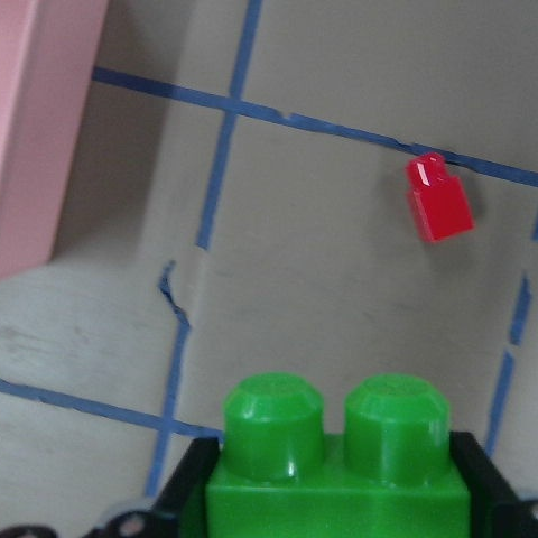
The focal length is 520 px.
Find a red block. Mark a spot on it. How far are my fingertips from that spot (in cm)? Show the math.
Where the fingertips would meet: pixel (328, 456), depth: about 16.0 cm
Red block: pixel (436, 195), depth: about 35.6 cm
Ahead = object depth - fingertip depth = 35.6 - 16.0 = 19.6 cm
Right of the fingertips: about 8.8 cm
Down from the fingertips: about -10.8 cm
Total distance = sqrt(ahead^2 + right^2 + down^2) = sqrt(19.6^2 + 8.8^2 + (-10.8)^2) = 24.0 cm
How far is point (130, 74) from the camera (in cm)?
37.0
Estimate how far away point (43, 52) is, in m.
0.295
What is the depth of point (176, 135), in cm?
37.3
